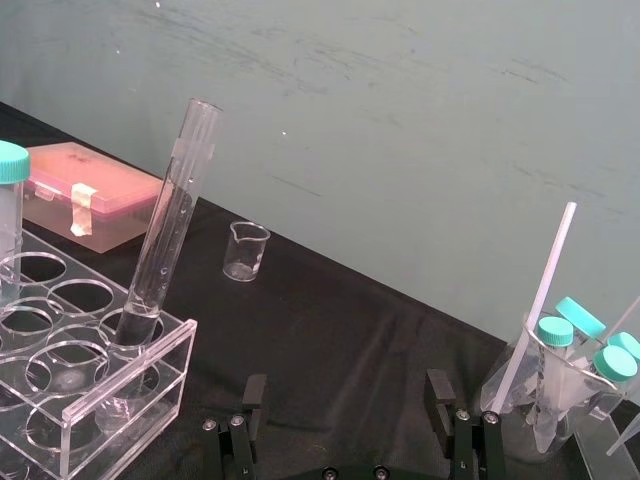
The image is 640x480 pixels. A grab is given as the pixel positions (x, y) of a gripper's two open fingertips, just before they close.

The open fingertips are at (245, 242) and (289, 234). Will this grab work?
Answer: No

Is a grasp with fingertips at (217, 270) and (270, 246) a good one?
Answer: Yes

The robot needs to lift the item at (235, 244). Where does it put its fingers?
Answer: [[214, 248], [272, 263]]

